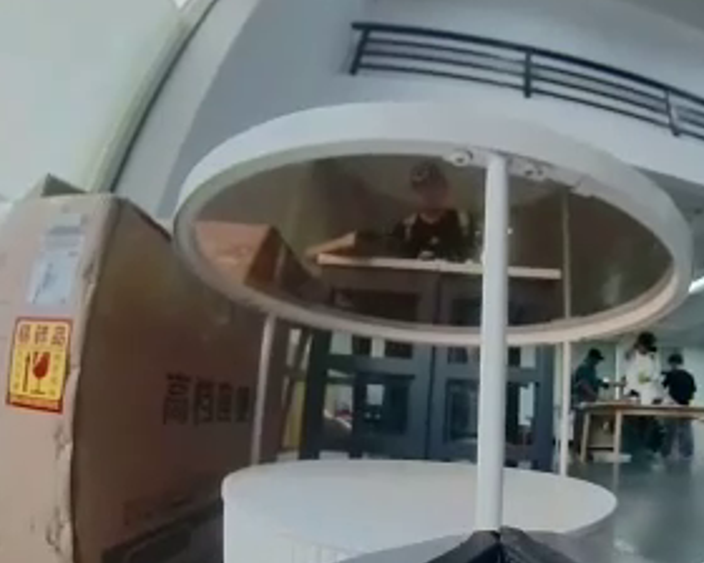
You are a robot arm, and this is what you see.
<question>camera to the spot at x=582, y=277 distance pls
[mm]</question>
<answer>Somewhere near 371 millimeters.</answer>
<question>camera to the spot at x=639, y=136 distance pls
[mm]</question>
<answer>Somewhere near 2560 millimeters.</answer>
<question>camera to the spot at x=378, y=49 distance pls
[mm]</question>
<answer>Somewhere near 3477 millimeters.</answer>
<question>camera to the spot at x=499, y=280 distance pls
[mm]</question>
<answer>Somewhere near 179 millimeters.</answer>
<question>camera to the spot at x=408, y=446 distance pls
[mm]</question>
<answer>Somewhere near 1100 millimeters.</answer>
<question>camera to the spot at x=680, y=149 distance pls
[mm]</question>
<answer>Somewhere near 2469 millimeters.</answer>
